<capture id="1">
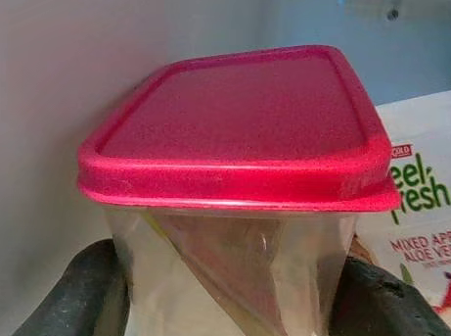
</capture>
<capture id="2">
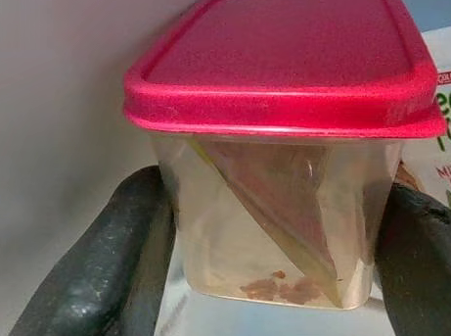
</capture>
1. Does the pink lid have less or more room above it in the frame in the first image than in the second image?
More.
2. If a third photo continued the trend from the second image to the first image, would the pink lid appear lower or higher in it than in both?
Lower.
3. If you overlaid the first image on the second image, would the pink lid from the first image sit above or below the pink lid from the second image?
Below.
